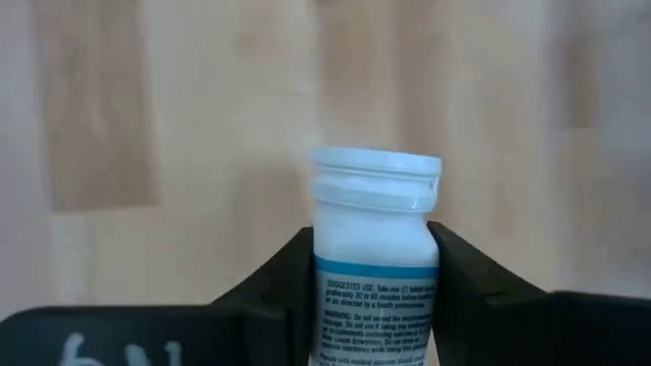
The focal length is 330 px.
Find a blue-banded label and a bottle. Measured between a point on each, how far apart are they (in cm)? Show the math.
Blue-banded label: pixel (373, 298), depth ≈ 8.1 cm
Bottle: pixel (373, 187), depth ≈ 8.5 cm
Offset in the image plane ≈ 2.7 cm
Depth offset = 8.5 − 8.1 = 0.4 cm
Total distance = √(offset in the image plane² + depth offset²) = √(2.7² + 0.4²) = 2.7 cm
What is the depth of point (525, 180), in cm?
20.3
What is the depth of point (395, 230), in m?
0.085
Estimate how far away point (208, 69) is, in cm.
15.9
